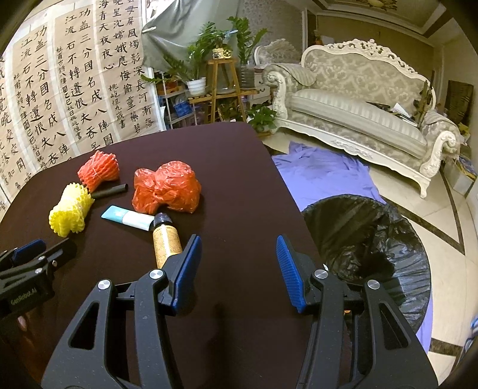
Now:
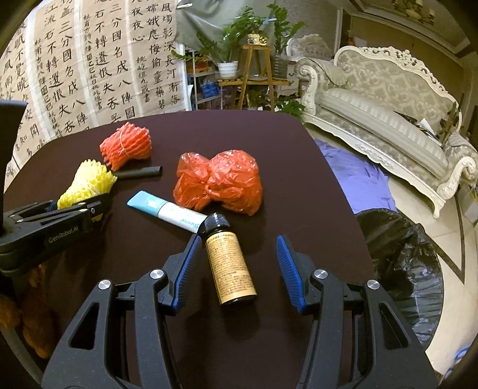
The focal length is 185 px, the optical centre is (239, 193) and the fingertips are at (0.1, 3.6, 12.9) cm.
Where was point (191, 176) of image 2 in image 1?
[143, 187]
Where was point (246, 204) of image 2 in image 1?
[184, 203]
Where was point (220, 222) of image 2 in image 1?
[164, 219]
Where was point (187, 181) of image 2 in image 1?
[141, 191]
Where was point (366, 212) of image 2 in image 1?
[325, 201]
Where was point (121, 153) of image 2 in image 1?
[94, 177]
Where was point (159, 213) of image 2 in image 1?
[122, 220]
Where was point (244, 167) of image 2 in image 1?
[178, 173]
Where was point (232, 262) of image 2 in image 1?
[169, 247]
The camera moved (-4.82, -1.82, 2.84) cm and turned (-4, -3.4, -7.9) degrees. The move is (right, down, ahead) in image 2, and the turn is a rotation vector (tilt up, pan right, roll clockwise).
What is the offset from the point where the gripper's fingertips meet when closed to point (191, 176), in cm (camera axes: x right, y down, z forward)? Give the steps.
Same point in image 1: (143, 187)
Lens distortion: too large to triangulate
Depth: about 15.4 cm
Right of the camera: about -4.2 cm
Down from the camera: about -1.5 cm
From the fingertips = (right, down, depth) - fingertips = (-4.2, -1.5, 15.4) - (0.1, 3.6, 12.9) = (-4.3, -5.1, 2.5) cm
Would closing now pinch that exact spot? no
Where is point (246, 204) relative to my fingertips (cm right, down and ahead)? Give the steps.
Same point in image 1: (184, 203)
Lens distortion: small
Corrected for the turn = (184, 203) rotated by (4, 3.4, 7.9) degrees = (196, 183)
Disparity in x = 196 - 246 = -50 px
Pixels from centre = 196 - 239 = -43 px
Depth = (focal length * move right - pixels from centre * move ahead) / disparity = (185 * (-4.82) - (-43) * 2.84) / (-50) = (-891.7 - (-122.12)) / (-50) = -769.58 / (-50) = 15.4 cm
Right of the camera = (x - centre x) * depth / focal length = (246 - 239) * 15.4 / 185 = 0.6 cm
Down from the camera = (y - centre y) * depth / focal length = (204 - 193) * 15.4 / 185 = 0.9 cm
From the fingertips = (right, down, depth) - fingertips = (0.6, 0.9, 15.4) - (0.1, 3.6, 12.9) = (0.5, -2.7, 2.5) cm
Would closing now pinch that exact spot? no
